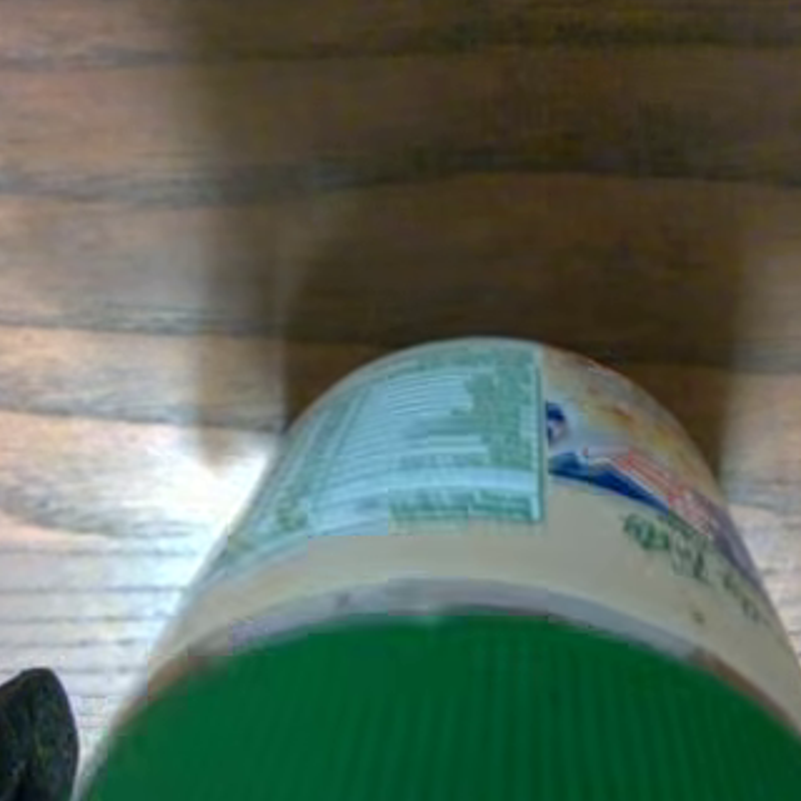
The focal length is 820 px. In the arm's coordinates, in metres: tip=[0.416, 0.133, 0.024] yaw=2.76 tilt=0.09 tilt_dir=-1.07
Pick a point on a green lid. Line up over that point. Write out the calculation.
Green lid: at (469, 739)
Going straight down, the gripper lands at: (476, 563)
Offset right in the image ~ 0.003 m
Offset up in the image ~ 0.031 m (measured parallel to the ground, though from here the point appears below the landing spot)
Image right, in the arm's axes = (cos(yaw), sin(yaw)) = (cos(2.76), sin(2.76)) = (-0.928, 0.372)
Image up, in the arm's axes = (-sin(yaw), cos(yaw)) = (-0.372, -0.928)
Move = offset right * image right + offset up * image up = 0.003 * (-0.928, 0.372) + 0.031 * (-0.372, -0.928) = (-0.014, -0.028) m
Goal = tip + move = (0.416, 0.133) + (-0.014, -0.028) = (0.402, 0.105) m
Distance to move = sqrt((-0.014)**2 + (-0.028)**2) = 0.031 m
Lined up before the move (within 0.02 m)? 0.031 >= 0.02, so no
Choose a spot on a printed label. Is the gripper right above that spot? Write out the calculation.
Printed label: at (416, 454)
Going straight down, the gripper lands at: (476, 563)
Offset right in the image ~ -0.004 m
Offset up in the image ~ 0.036 m
Image right, in the arm's axes = (cos(yaw), sin(yaw)) = (cos(2.76), sin(2.76)) = (-0.928, 0.372)
Image up, in the arm's axes = (-sin(yaw), cos(yaw)) = (-0.372, -0.928)
Move = offset right * image right + offset up * image up = -0.004 * (-0.928, 0.372) + 0.036 * (-0.372, -0.928) = (-0.010, -0.035) m
Goal = tip + move = (0.416, 0.133) + (-0.010, -0.035) = (0.406, 0.098) m
Distance to move = sqrt((-0.010)**2 + (-0.035)**2) = 0.036 m
Lined up (within 0.02 m)? 0.036 >= 0.02, so no
